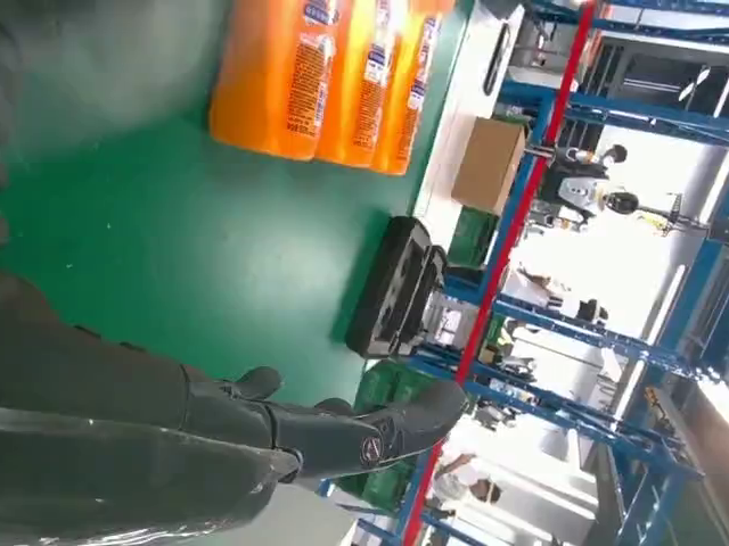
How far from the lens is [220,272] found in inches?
18.11

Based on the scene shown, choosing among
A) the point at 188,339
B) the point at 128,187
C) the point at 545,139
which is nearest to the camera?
the point at 128,187

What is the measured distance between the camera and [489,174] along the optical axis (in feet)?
4.18

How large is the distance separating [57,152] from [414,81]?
39.0cm

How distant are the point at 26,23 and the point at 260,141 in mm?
147

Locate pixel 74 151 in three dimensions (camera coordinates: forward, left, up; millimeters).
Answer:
(274, 167, 70)

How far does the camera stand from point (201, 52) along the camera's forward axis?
0.34 m

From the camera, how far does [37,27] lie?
0.23 metres

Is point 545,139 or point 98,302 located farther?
point 545,139

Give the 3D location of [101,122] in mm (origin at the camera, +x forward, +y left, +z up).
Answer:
(284, 156, 90)

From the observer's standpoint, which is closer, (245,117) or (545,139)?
(245,117)

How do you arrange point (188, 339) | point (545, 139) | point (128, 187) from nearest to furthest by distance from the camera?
point (128, 187) → point (188, 339) → point (545, 139)

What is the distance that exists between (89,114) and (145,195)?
7.2 centimetres

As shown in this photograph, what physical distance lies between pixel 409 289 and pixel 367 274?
0.15 m

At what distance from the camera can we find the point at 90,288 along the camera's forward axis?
316 millimetres

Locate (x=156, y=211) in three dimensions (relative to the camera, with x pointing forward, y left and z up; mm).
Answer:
(352, 152, 45)

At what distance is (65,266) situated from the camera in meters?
0.29

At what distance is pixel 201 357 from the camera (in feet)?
1.57

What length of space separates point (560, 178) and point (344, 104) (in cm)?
379.7

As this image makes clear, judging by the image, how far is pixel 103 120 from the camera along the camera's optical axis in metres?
0.28

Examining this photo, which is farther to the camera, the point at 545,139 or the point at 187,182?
the point at 545,139

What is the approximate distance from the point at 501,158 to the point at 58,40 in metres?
1.14

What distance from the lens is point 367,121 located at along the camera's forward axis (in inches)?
18.11
